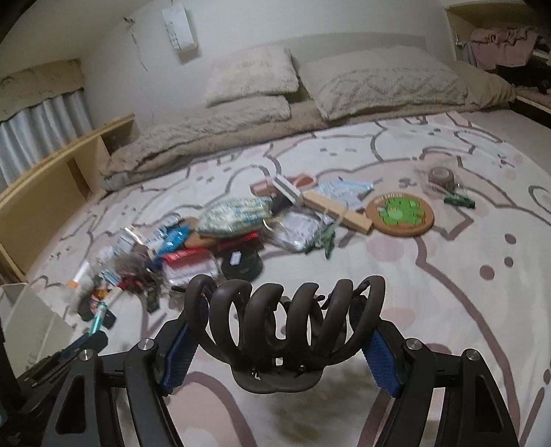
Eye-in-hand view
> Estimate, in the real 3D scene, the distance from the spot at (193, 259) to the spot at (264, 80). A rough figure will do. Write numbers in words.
thirty-one inches
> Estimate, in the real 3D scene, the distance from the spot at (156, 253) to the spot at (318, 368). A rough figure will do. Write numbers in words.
thirteen inches
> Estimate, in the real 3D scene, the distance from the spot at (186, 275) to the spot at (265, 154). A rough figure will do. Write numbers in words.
seventeen inches
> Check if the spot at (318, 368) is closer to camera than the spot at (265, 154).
yes
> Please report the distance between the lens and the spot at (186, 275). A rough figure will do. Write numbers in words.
ten inches
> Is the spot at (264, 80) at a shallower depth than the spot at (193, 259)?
no
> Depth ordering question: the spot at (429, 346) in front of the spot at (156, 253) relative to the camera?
yes
